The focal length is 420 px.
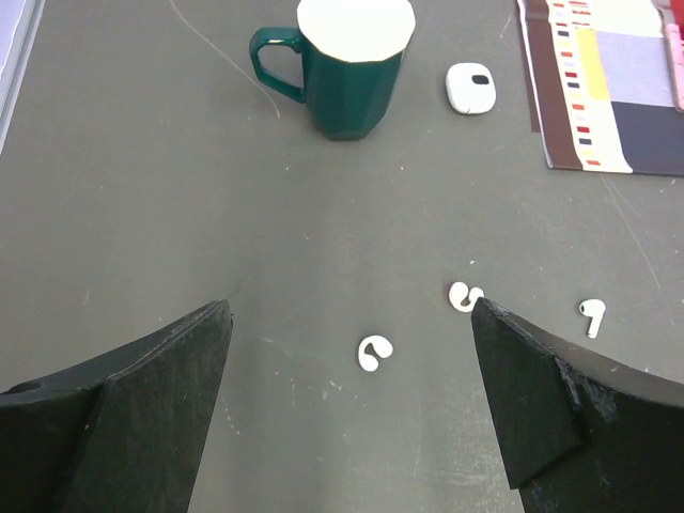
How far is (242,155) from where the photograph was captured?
37.5cm

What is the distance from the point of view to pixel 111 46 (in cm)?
40.1

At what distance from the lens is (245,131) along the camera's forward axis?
38.4cm

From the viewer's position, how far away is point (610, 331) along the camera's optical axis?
35.3cm

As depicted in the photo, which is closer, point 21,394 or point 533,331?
point 21,394

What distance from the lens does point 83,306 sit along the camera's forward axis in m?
0.318

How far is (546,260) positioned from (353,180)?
0.613ft

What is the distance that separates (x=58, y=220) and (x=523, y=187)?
408 millimetres

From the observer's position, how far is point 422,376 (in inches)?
12.83

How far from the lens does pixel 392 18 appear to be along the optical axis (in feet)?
0.969

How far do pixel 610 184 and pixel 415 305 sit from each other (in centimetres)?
23.8

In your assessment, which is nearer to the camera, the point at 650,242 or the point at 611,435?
the point at 611,435

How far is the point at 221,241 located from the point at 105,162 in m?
0.127

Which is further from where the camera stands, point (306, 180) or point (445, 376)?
point (306, 180)

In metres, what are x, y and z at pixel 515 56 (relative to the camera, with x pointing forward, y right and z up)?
(0.447, 0.182, 0.217)

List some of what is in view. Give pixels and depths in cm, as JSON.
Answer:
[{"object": "case", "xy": [469, 88], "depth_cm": 39.9}]

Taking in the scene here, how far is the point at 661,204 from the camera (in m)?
0.402

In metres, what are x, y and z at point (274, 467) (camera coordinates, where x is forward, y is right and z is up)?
(0.295, -0.052, -0.150)
